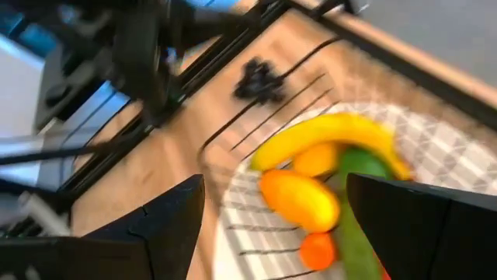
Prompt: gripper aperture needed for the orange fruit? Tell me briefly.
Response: It measures about 2.3 inches.

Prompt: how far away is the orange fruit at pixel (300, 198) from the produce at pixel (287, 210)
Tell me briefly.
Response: Looks like 0.8 inches.

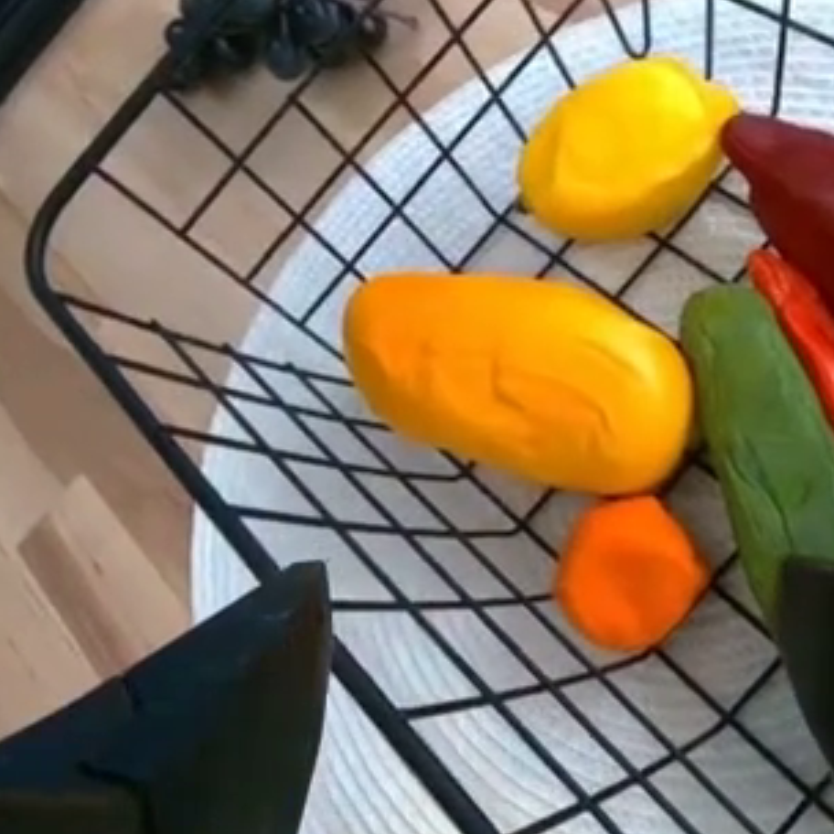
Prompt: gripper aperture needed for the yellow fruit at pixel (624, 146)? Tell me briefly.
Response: It measures about 2.2 inches.

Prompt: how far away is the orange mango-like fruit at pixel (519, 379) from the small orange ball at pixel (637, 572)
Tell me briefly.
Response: Looks like 2.4 inches.

